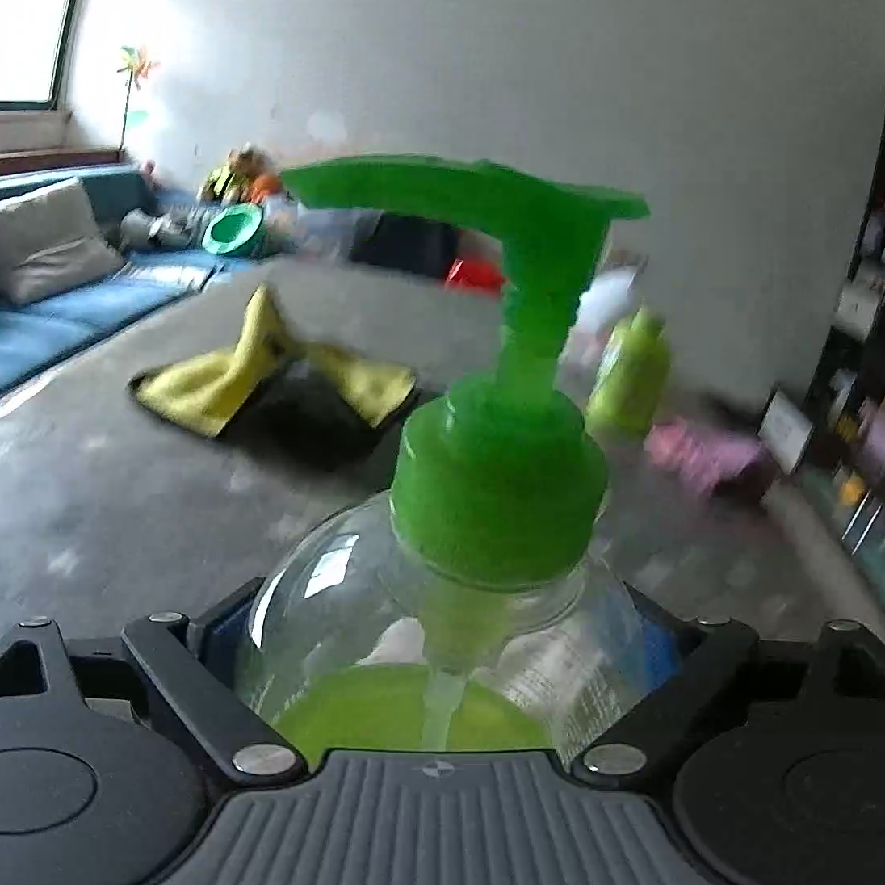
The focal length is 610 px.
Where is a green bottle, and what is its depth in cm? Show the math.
Position in the image: (632, 374)
Opposite edges: (614, 428), (652, 314)
Apparent size = sqrt((652 - 614)^2 + (428 - 314)^2) = 120 px
Physical size ≈ 11.3 cm
Distance = focal length * physical size / apparent size = 610 * 11.3 / 120 = 57.4 cm
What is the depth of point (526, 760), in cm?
6.1
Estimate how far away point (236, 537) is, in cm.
30.7
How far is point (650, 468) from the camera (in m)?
0.496
